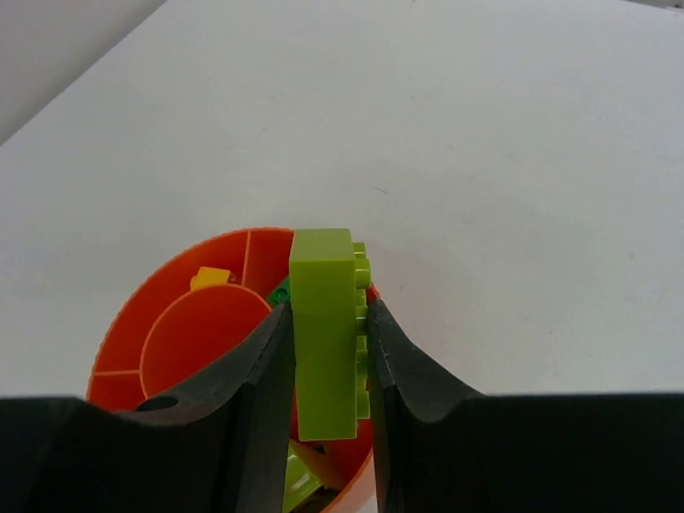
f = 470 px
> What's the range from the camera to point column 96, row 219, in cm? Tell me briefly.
Point column 96, row 219 is at a depth of 40.9cm.
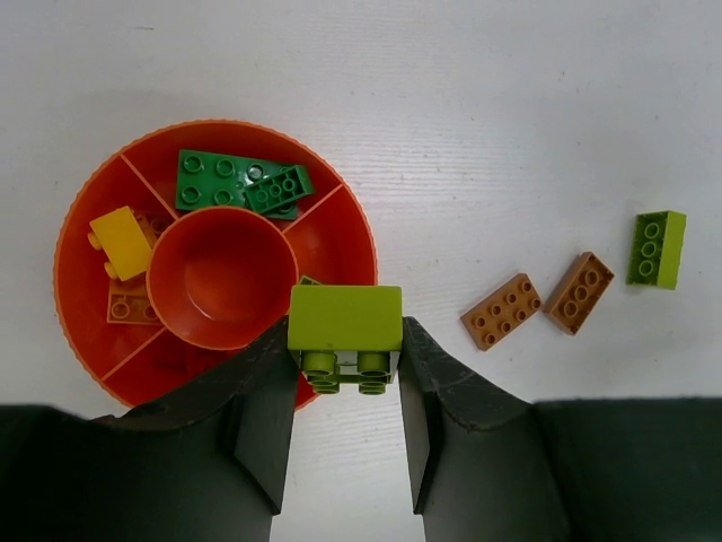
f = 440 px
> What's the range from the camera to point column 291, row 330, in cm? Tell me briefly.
Point column 291, row 330 is at a depth of 12.5cm.
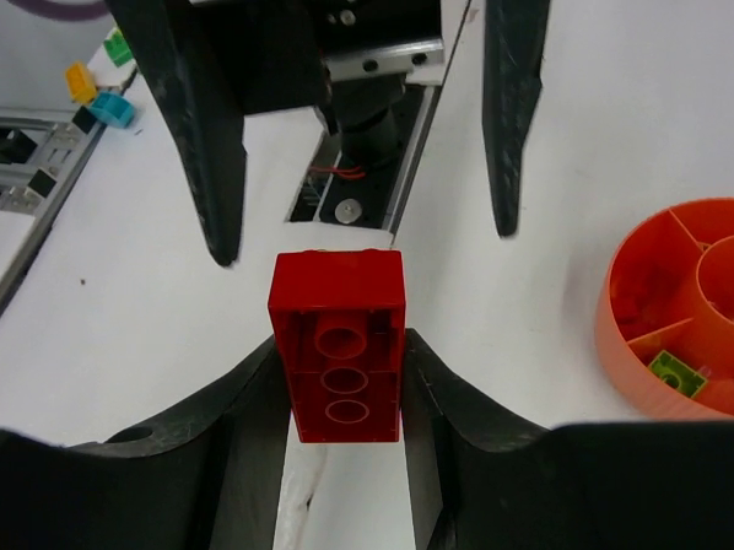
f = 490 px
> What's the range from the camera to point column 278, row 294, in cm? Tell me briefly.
Point column 278, row 294 is at a depth of 11.4cm.
